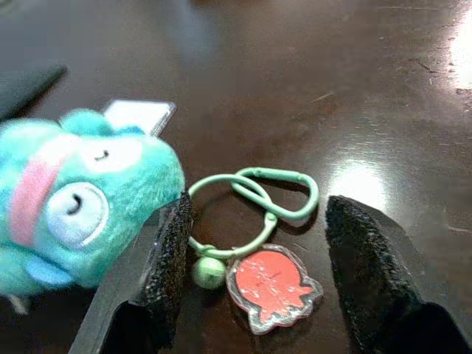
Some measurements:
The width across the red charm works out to 0.025 m.
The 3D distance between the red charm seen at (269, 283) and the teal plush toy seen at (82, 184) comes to 0.070 m.
